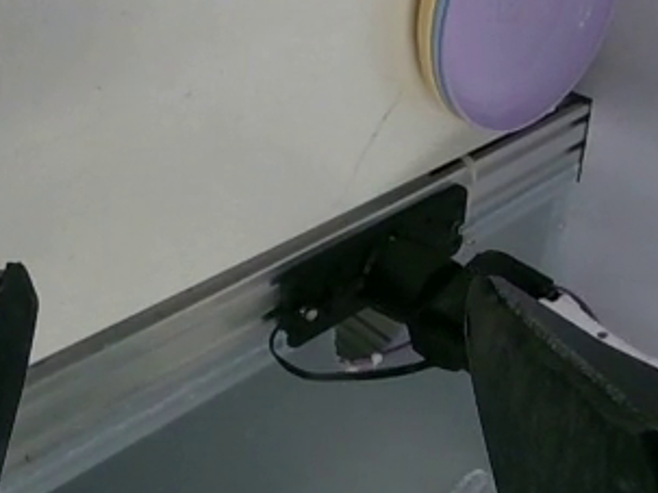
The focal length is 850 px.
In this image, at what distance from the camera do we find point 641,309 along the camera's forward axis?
88.9 cm

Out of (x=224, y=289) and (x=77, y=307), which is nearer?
(x=77, y=307)

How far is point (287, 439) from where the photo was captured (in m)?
0.724

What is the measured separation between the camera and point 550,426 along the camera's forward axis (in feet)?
0.351

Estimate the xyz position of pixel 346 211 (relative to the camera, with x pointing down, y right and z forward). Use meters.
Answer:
(-0.027, 0.012, 0.644)

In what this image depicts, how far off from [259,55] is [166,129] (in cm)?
7.5

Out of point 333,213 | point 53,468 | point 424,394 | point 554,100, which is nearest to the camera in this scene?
point 53,468

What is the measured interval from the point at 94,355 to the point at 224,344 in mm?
109

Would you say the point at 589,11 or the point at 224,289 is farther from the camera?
the point at 589,11

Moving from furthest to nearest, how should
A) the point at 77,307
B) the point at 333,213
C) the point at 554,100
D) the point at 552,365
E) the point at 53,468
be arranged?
the point at 554,100, the point at 333,213, the point at 53,468, the point at 77,307, the point at 552,365

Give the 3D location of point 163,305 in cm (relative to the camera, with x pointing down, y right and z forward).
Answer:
(3.8, -10.8, 55.6)

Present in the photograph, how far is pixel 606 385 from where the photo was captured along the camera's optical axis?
9.6 cm

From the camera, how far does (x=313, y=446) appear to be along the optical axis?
75.7 cm

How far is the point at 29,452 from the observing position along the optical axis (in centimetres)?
52.8

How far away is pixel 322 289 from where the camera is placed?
64.8 centimetres

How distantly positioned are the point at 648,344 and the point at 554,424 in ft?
2.797

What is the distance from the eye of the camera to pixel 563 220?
90.3 centimetres

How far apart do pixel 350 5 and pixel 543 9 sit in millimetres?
189

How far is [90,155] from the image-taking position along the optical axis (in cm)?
46.2

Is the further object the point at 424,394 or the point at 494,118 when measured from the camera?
the point at 424,394

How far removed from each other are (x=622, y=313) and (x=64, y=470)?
23.62 inches

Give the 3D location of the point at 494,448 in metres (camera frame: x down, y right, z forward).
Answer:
(0.031, 0.026, 0.136)

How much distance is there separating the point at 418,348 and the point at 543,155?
28.6cm
